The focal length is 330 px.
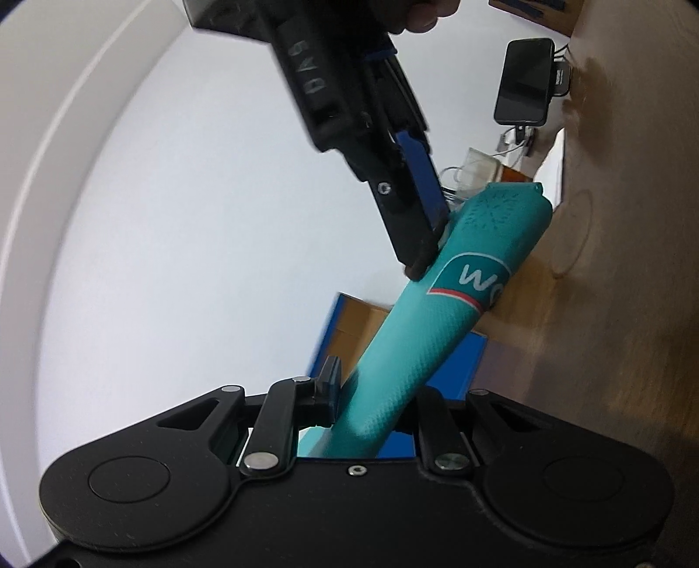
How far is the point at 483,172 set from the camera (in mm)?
432

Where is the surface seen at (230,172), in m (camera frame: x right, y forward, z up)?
(-0.384, 0.883, 0.350)

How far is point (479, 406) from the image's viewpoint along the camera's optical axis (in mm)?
86

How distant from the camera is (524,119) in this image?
28.5cm

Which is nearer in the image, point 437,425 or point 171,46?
point 437,425

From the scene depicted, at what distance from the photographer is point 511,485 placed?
4.7 cm

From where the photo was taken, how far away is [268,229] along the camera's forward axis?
84.8 centimetres

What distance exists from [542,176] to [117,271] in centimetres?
125.5

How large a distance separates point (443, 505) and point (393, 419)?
0.160ft

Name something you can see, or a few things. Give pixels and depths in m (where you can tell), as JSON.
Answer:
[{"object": "phone", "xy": [524, 81], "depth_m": 0.280}, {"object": "shopping bag", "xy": [441, 301]}]

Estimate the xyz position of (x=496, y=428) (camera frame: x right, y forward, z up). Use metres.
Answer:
(0.034, 0.070, -0.034)

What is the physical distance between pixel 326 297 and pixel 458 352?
481 mm

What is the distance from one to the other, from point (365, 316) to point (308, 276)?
7.31 inches

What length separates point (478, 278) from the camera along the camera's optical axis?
0.102 m

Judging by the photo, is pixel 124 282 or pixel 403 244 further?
pixel 124 282

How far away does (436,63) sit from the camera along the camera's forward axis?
80.2 centimetres

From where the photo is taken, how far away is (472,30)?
780 millimetres

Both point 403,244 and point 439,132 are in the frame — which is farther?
point 439,132
